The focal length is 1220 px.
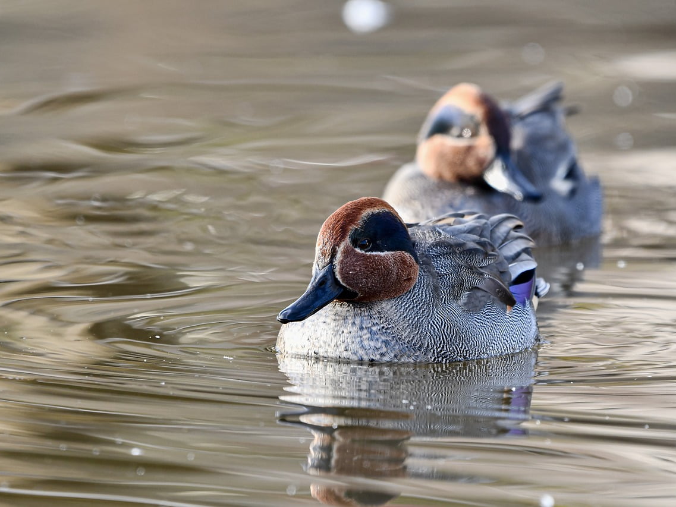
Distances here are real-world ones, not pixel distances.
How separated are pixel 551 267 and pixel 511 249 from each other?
2268 millimetres

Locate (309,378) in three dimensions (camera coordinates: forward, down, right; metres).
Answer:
(6.94, 0.72, -0.16)

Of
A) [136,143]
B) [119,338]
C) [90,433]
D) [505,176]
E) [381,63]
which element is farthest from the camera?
[381,63]

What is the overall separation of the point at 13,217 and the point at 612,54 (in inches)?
389

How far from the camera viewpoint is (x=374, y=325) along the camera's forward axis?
7299 mm

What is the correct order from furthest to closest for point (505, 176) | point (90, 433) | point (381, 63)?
point (381, 63), point (505, 176), point (90, 433)

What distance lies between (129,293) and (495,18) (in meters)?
12.0

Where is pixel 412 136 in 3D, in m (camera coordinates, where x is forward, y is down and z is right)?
(13.89, -1.34, 0.86)

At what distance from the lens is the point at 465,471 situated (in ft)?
18.1

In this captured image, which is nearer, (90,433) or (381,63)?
(90,433)

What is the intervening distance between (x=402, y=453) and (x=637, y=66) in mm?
12308

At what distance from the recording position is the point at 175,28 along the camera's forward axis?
1827 cm

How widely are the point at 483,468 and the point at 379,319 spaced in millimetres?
1911

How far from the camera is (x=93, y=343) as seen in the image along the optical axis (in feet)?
24.3

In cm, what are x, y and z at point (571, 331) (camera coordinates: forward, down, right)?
(814, 52, 156)

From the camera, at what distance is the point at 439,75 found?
1622cm

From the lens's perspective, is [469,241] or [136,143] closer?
[469,241]

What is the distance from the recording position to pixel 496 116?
425 inches

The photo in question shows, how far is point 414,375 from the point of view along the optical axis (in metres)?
7.16

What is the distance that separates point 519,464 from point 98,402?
2.21m

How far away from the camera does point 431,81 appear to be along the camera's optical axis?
16038 millimetres

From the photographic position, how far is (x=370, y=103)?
15.2m

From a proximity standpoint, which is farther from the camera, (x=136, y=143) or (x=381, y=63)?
(x=381, y=63)
